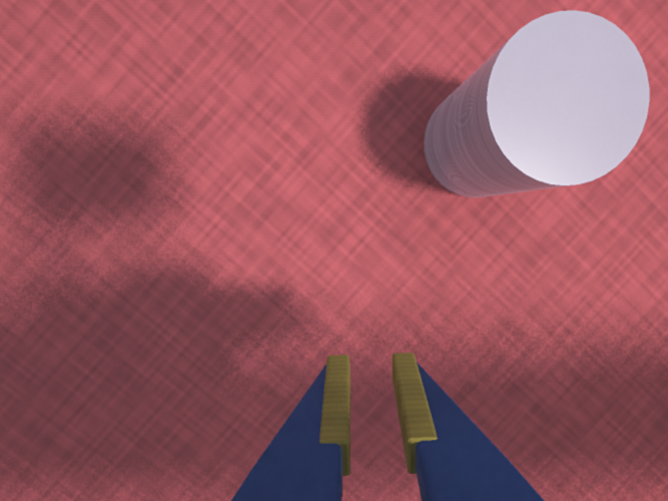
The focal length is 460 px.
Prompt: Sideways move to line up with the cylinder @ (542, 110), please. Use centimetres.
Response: right 5.0

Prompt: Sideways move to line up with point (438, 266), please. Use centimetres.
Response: right 3.6

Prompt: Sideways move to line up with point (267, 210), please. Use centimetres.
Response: left 4.2

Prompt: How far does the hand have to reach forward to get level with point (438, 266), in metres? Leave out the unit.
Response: 0.099

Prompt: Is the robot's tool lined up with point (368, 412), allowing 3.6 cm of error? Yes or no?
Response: No.

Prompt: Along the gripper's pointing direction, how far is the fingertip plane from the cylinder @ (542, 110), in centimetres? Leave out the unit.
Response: 3.4

